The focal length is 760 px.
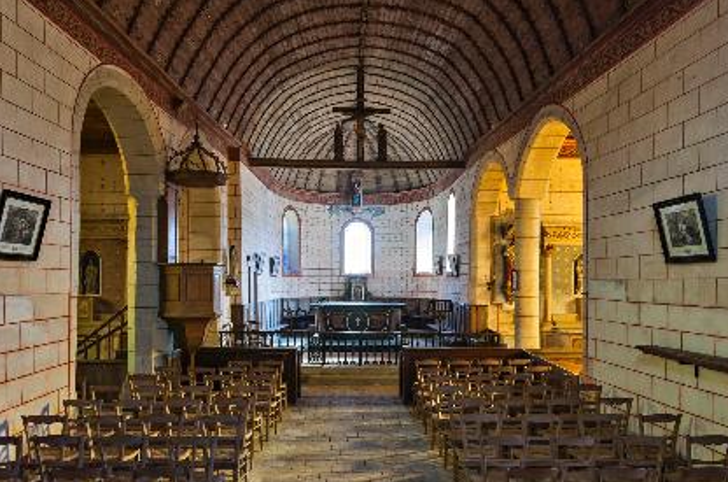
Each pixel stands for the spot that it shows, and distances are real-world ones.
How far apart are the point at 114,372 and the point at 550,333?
10.1 meters

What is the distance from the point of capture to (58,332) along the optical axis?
9.47 m

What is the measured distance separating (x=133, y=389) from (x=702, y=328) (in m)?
7.30

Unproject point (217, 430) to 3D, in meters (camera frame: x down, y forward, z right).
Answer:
(2.14, 8.44, -1.65)

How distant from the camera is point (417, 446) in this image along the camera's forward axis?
10.6 m

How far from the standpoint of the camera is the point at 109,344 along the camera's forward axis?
55.2 ft

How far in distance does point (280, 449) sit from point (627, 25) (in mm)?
7321

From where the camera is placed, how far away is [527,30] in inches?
546

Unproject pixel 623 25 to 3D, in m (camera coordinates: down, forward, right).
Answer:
(-2.83, 10.40, 3.45)

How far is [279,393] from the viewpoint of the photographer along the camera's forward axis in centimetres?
1242

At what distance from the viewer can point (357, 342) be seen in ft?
71.7

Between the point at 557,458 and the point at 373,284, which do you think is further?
the point at 373,284

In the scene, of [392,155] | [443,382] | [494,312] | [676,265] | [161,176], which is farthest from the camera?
[392,155]

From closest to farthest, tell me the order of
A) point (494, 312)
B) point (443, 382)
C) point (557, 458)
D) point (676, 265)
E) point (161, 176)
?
point (557, 458) → point (676, 265) → point (443, 382) → point (161, 176) → point (494, 312)

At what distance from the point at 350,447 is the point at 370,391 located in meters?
5.03

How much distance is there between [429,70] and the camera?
802 inches

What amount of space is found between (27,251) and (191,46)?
7.07 m

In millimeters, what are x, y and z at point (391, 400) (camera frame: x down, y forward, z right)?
(3059, 14399, 517)

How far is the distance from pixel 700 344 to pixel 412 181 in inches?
954

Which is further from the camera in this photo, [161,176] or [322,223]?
[322,223]

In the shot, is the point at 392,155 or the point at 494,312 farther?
the point at 392,155

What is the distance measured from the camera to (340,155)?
20073mm

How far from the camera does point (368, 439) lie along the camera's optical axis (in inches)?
435
